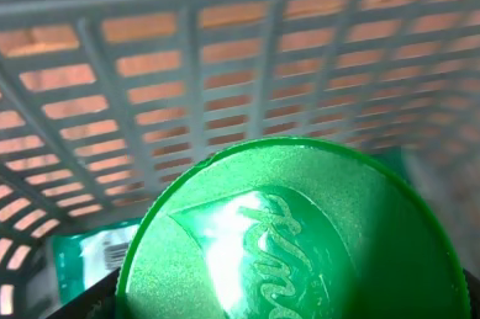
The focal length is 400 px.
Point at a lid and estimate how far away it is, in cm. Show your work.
Location: (291, 267)
Endpoints: (128, 251), (453, 251)
Apparent span = 453 - 128 = 325 px
Physical span ≈ 6.2 cm
Distance from the camera = focal length × physical span / apparent span = 400 × 6.2 / 325 = 7.6 cm
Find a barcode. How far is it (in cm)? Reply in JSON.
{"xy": [114, 250], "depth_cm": 30.3}
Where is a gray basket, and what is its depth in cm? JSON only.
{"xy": [103, 52], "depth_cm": 15.7}
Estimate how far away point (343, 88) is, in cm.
24.6
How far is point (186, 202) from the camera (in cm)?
7.9
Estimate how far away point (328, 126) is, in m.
0.293
